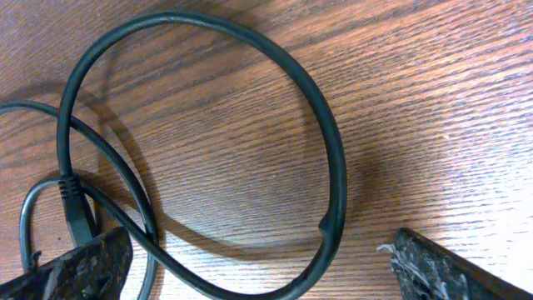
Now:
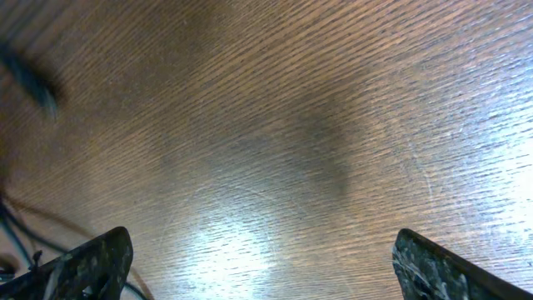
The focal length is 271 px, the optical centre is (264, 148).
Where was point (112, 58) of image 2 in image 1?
[287, 145]
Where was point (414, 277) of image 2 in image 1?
on the gripper
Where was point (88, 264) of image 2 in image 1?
on the gripper
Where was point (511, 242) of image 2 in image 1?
out of view
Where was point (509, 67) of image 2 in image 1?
out of view
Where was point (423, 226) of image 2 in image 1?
out of view
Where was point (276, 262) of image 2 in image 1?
out of view
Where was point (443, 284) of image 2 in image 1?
on the gripper
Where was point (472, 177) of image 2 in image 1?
out of view
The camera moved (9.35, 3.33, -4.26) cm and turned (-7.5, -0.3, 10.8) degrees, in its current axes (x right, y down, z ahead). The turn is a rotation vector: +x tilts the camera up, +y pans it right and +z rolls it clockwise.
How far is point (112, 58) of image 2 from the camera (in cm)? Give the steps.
Match in image 1: (287, 145)
Lens distortion: small
With the camera's turn undone = (287, 145) rotated by (7.5, 0.3, -10.8) degrees = (284, 105)
Disparity in x = 284 - 112 = 172 px
Pixels from centre = 284 - 264 = 20 px
Depth = (focal length * move right - pixels from centre * move ahead) / disparity = (271 * 9.35 - 20 * (-4.26)) / 172 = (2533.85 - (-85.2)) / 172 = 2619.05 / 172 = 15.2 cm
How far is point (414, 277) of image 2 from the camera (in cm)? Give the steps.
Match in image 1: it moves with the camera, so can't triangulate
Depth ~ 8.5 cm
